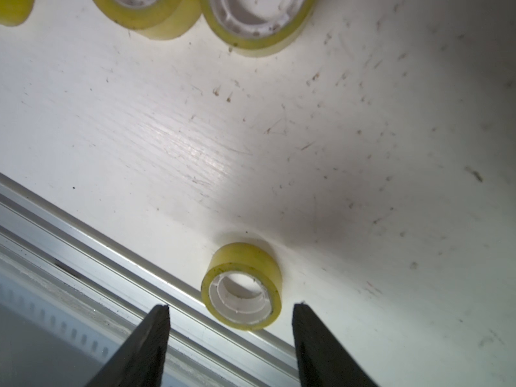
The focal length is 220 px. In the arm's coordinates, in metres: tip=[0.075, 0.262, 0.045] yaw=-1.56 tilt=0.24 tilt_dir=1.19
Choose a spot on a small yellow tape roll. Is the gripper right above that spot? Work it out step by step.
Small yellow tape roll: at (246, 309)
Where the gripper would land: (238, 278)
Gap right in the image: about 0.005 m
Gap up in the image: about -0.027 m
Image right, in the arm's axes = (cos(yaw), sin(yaw)) = (cos(-1.56), sin(-1.56)) = (0.011, -1.000)
Image up, in the arm's axes = (-sin(yaw), cos(yaw)) = (1.000, 0.011)
Move = gap right * image right + gap up * image up = 0.005 * (0.011, -1.000) + (-0.027) * (1.000, 0.011) = (-0.027, -0.005) m
New position = tip + move = (0.075, 0.262) + (-0.027, -0.005) = (0.048, 0.257) m
Length of the move = sqrt((-0.027)^2 + (-0.005)^2) = 0.027 m
Lined up (within 0.02 m)? 0.027 >= 0.02, so no
